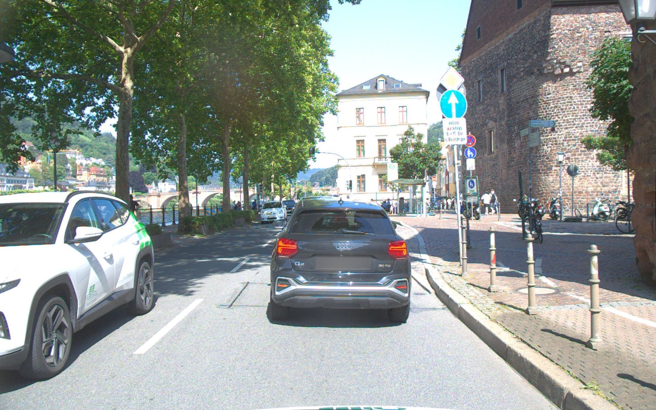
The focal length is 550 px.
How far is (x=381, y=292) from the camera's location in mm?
6360

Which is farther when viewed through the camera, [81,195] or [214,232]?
[214,232]

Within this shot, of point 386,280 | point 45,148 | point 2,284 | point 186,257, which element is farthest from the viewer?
point 45,148

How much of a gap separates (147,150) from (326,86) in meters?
13.8

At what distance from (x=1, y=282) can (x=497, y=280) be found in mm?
6858

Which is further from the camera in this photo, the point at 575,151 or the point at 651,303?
the point at 575,151

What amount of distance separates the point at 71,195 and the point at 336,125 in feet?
209

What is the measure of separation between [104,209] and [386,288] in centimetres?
365

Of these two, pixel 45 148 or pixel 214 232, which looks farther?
pixel 214 232

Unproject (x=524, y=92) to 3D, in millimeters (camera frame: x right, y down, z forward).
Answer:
(14716, -8036, 42553)

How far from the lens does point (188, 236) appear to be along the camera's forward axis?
25430 mm

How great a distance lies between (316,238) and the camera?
6.33m

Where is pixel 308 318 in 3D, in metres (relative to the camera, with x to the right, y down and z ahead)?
(-0.29, 1.30, 6.44)

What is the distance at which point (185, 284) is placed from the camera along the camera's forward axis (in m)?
10.2

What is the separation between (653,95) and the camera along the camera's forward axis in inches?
292

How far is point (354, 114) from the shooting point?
227ft

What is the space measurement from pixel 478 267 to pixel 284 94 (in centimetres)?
2496

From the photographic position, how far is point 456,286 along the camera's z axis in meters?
8.54

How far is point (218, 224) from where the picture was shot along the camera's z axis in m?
30.8

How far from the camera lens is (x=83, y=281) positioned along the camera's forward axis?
18.3ft

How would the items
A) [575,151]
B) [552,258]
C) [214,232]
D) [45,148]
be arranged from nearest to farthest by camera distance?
[552,258] → [45,148] → [214,232] → [575,151]

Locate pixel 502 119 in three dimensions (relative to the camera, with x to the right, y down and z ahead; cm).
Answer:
(1426, -658, 4646)

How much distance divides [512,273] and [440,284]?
1520 millimetres
